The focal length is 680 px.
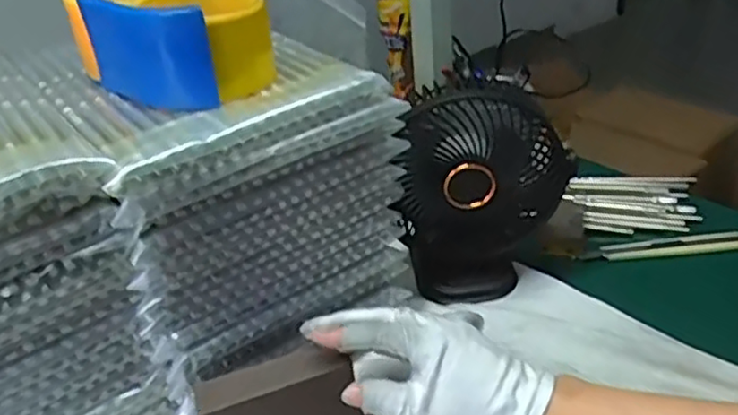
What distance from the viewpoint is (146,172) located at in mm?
365

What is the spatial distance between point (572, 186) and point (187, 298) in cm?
42.4

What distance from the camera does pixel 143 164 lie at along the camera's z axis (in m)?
0.361

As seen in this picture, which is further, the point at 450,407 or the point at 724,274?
the point at 724,274

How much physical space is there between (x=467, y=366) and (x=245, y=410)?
0.466 ft

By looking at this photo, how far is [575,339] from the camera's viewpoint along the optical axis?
50.7 cm

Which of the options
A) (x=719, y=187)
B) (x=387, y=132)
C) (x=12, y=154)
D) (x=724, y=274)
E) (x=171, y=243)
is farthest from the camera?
(x=719, y=187)

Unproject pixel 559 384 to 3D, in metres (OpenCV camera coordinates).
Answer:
(0.116, 0.108, 0.413)

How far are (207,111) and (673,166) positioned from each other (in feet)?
4.277

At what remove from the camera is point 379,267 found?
0.510 meters

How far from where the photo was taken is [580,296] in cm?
55.2

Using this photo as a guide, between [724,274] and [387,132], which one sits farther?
[724,274]

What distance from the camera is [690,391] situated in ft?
1.516

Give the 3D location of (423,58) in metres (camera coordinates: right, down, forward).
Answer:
(0.057, -0.157, 0.710)

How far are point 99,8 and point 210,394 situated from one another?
9.69 inches

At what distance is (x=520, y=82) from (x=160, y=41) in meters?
0.428

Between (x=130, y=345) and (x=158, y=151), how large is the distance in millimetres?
133

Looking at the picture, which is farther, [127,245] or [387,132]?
[387,132]

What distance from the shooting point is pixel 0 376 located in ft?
1.268

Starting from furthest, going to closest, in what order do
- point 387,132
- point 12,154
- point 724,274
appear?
point 724,274
point 387,132
point 12,154

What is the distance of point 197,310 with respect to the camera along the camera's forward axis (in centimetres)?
43.4

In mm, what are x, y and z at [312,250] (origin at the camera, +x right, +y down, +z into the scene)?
(-39, 29, 468)

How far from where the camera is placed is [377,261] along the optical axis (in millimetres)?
506
